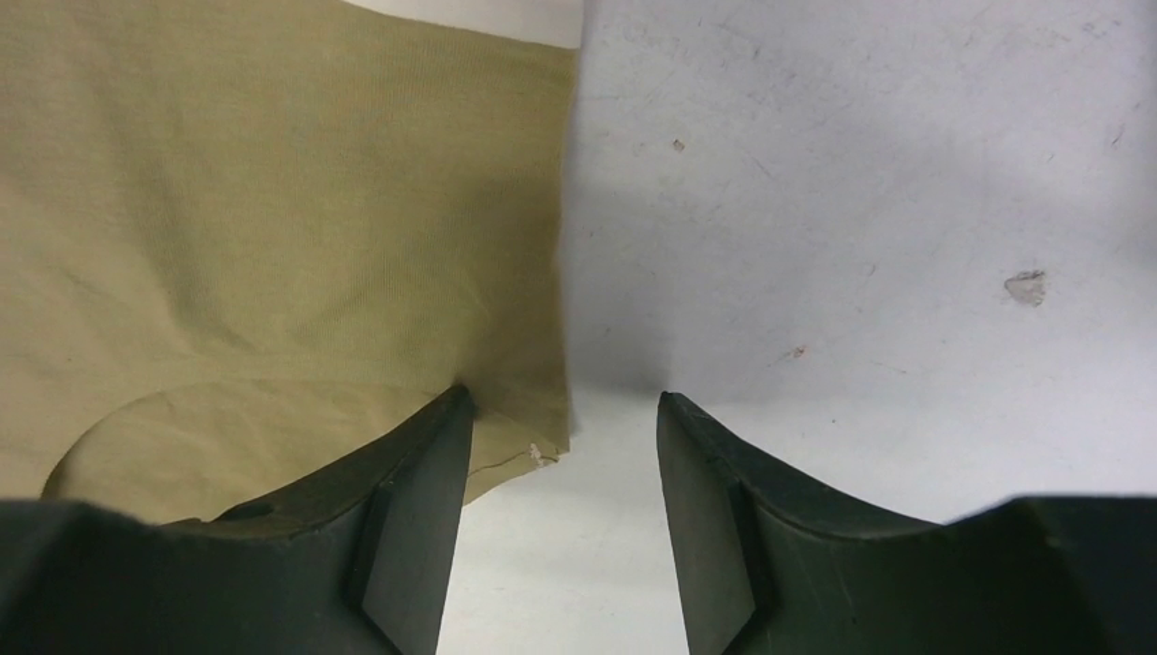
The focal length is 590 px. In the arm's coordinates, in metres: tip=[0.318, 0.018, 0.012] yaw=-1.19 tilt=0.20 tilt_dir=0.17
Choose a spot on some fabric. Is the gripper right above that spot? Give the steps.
Fabric: at (279, 157)
Where the gripper would land: (561, 396)
Offset right in the image ≈ -0.052 m
Offset up in the image ≈ 0.065 m
Image right, in the arm's axes = (cos(yaw), sin(yaw)) = (cos(-1.19), sin(-1.19)) = (0.372, -0.928)
Image up, in the arm's axes = (-sin(yaw), cos(yaw)) = (0.928, 0.372)
Move = offset right * image right + offset up * image up = -0.052 * (0.372, -0.928) + 0.065 * (0.928, 0.372) = (0.041, 0.072) m
Goal = tip + move = (0.318, 0.018) + (0.041, 0.072) = (0.359, 0.090) m
Length of the move = sqrt(0.041^2 + 0.072^2) = 0.083 m
Lined up (within 0.02 m)? 0.083 >= 0.02, so no
